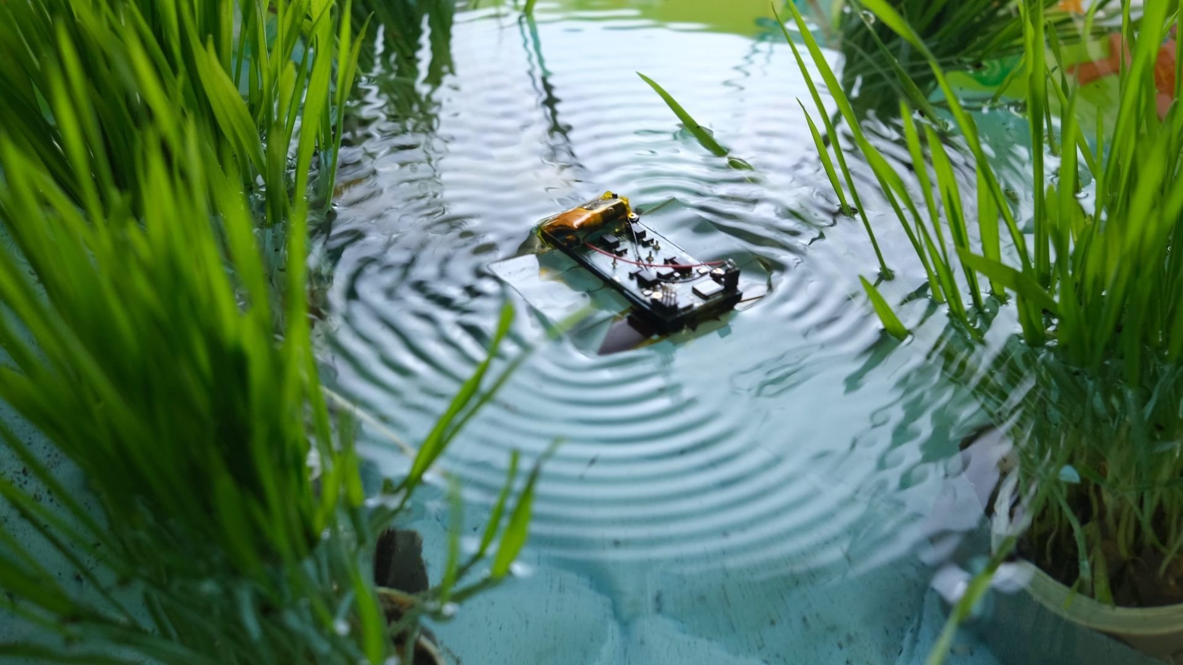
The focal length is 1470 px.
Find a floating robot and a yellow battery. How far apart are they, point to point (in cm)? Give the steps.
Floating robot: pixel (631, 272), depth ~ 31.7 cm
Yellow battery: pixel (587, 218), depth ~ 32.6 cm
Gap in the image plane ~ 1.6 cm
Depth gap = 32.6 - 31.7 = 0.9 cm
Straight-line distance = sqrt(gap in the image plane**2 + depth gap**2) = sqrt(1.6**2 + 0.9**2) = 1.8 cm
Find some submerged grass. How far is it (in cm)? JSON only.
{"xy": [695, 127], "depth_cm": 31.8}
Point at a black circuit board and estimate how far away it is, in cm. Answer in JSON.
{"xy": [655, 276], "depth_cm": 31.3}
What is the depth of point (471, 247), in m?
0.331
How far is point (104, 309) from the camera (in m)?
0.210
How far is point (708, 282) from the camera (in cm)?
31.2
